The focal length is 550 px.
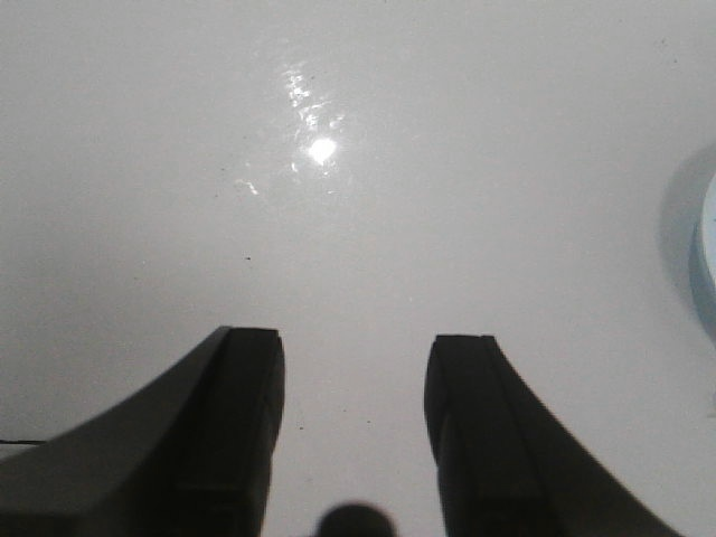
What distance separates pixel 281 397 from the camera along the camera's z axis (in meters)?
0.113

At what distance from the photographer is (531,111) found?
408 mm

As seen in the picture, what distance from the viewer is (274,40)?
1.401ft

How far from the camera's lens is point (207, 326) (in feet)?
1.148

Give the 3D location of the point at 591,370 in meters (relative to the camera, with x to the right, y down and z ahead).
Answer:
(0.145, 0.079, 0.344)

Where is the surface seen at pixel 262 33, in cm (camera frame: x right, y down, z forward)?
(-7.5, -16.4, 42.9)

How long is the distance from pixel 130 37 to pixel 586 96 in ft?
1.149

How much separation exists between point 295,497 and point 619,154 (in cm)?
31.5

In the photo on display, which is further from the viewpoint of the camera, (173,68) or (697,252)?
(173,68)

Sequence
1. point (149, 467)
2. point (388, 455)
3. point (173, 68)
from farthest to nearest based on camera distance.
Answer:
point (173, 68) > point (388, 455) > point (149, 467)

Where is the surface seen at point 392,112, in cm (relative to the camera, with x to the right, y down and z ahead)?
(2.5, -9.7, 40.6)

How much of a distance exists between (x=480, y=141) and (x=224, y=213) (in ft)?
0.621

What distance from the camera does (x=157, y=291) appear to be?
0.357 m

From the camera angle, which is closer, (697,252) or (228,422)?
(228,422)

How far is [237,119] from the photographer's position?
402 millimetres

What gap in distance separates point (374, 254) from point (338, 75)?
0.146 meters

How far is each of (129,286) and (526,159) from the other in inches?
11.24

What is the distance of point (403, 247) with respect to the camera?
0.370 m

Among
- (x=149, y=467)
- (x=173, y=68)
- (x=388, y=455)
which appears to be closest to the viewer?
(x=149, y=467)

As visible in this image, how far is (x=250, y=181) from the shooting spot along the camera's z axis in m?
0.385

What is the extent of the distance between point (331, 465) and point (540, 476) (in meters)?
0.270

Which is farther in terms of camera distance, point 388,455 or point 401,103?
point 401,103

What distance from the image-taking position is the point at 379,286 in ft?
1.181
